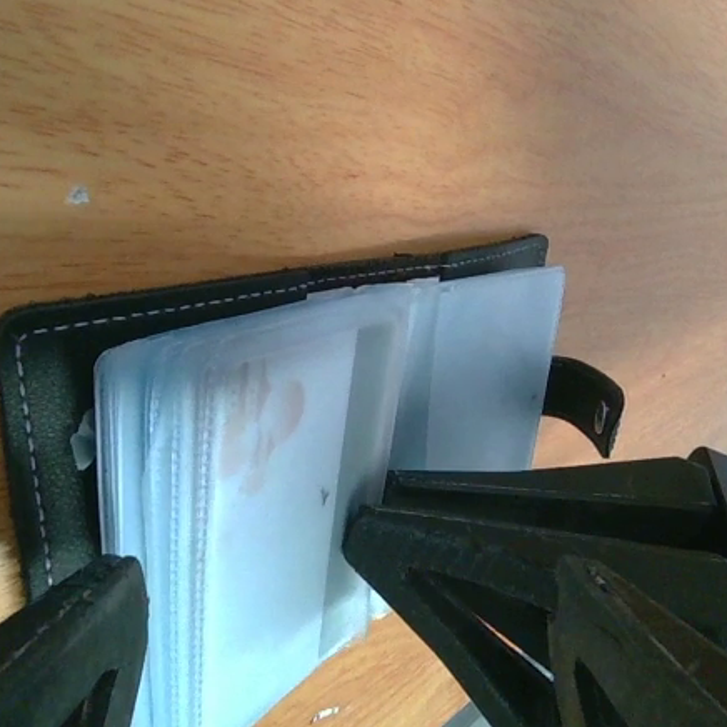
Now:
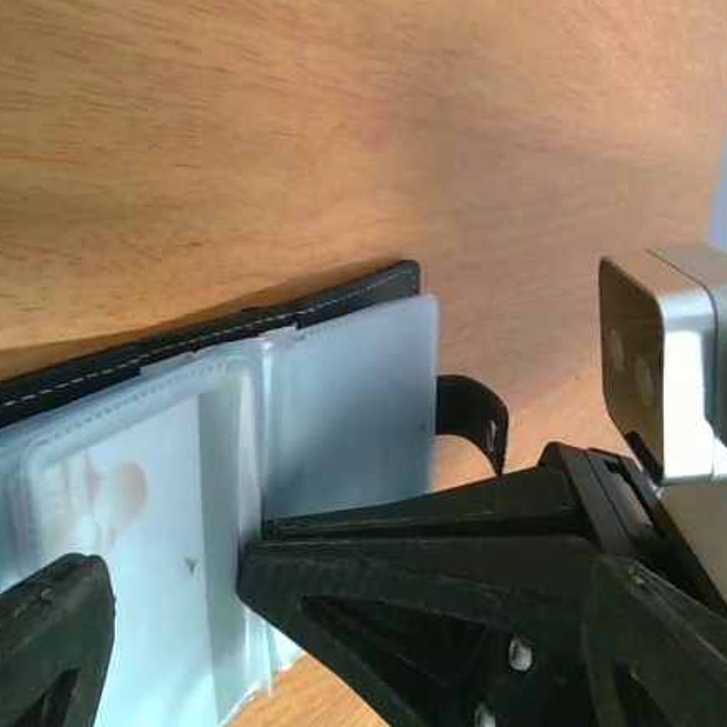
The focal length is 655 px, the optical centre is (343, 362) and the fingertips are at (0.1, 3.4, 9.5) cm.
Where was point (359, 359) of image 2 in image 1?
[490, 321]
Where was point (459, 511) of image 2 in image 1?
[584, 489]
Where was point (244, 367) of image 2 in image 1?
[397, 310]
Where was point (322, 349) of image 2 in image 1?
[460, 305]
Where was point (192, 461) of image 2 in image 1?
[343, 391]
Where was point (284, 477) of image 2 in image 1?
[409, 428]
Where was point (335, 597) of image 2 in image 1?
[443, 574]
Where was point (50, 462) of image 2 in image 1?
[235, 363]
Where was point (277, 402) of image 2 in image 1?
[415, 350]
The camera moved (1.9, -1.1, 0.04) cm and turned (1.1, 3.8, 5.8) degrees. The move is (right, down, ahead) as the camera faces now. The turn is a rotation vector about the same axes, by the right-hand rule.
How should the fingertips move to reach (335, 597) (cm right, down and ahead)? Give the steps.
In image 1: (443, 574)
Lens distortion: small
Without the rotation = (443, 574) rotated by (-1.1, -3.8, -5.8) degrees = (421, 577)
Parallax in x = 421 − 335 = 86 px
Pixels from centre = 421 − 343 = 78 px
Depth = (focal length × move right − pixels from centre × move ahead) / parallax = (655 × 1.9 − 78 × 0.04) / 86 = (1244.5 − 3.12) / 86 = 1241.38 / 86 = 14.4 cm
Right of the camera = (x − centre x) × depth / focal length = (335 − 343) × 14.4 / 655 = -0.2 cm
Down from the camera = (y − centre y) × depth / focal length = (597 − 362) × 14.4 / 655 = 5.2 cm
From the fingertips = (right, down, depth) − fingertips = (-0.2, 5.2, 14.4) − (0.1, 3.4, 9.5) = (-0.3, 1.8, 4.9) cm
If I closed now, would that point be between the fingertips? no
